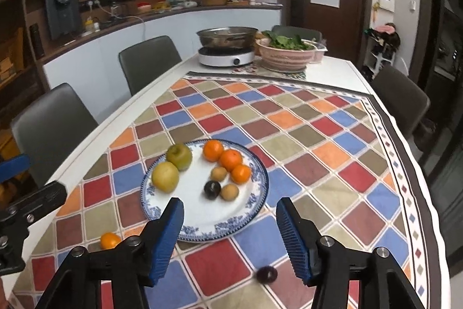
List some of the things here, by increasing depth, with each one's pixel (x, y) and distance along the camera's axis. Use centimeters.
- dark purple grape: [266, 274], 20.5 cm
- blue and white plate: [205, 219], 28.9 cm
- small brown longan: [229, 192], 30.5 cm
- green apple: [165, 175], 30.8 cm
- dark purple grape: [212, 189], 30.9 cm
- small brown longan: [218, 174], 33.4 cm
- green apple: [180, 155], 34.4 cm
- metal pan: [230, 37], 67.6 cm
- white induction cooker: [210, 57], 75.8 cm
- green leafy vegetable: [295, 43], 76.3 cm
- gray chair: [141, 63], 84.6 cm
- gray chair: [304, 33], 112.2 cm

